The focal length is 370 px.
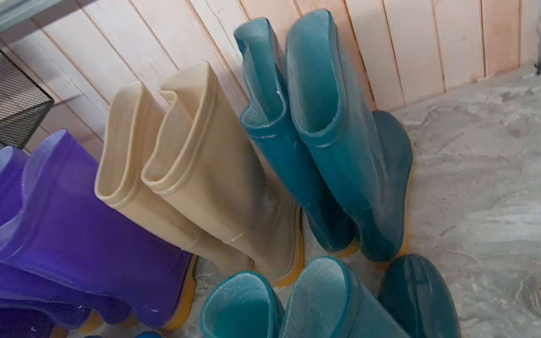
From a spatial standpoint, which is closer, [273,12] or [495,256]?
[495,256]

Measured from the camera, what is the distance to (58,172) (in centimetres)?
43.7

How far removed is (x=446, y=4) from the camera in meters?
0.491

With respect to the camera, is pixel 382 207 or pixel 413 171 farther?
pixel 413 171

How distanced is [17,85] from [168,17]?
0.301 metres

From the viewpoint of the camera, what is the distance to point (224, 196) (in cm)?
38.0

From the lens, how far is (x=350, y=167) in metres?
0.309

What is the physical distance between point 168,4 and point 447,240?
48.8cm

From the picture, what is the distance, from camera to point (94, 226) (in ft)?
1.452

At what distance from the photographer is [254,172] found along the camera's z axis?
42.9 cm

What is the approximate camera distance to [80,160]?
464mm

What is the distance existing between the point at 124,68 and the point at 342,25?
35.5 cm

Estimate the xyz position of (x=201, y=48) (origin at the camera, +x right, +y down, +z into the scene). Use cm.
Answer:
(-10.4, -17.6, 58.1)

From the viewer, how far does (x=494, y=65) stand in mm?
551

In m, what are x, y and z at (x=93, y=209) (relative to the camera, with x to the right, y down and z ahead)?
(-0.199, 0.042, 0.449)

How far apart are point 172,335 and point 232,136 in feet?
1.052

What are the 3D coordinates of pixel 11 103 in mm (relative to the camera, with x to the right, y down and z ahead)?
(-439, -108, 685)

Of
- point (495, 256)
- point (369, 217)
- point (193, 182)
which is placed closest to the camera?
point (193, 182)

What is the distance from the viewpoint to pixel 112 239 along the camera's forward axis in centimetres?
45.7

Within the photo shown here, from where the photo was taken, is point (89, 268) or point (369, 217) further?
point (89, 268)

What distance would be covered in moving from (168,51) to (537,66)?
1.933ft

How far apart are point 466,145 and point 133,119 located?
0.447 m

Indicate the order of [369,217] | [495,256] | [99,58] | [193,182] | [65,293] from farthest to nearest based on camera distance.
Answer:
[99,58], [65,293], [495,256], [369,217], [193,182]
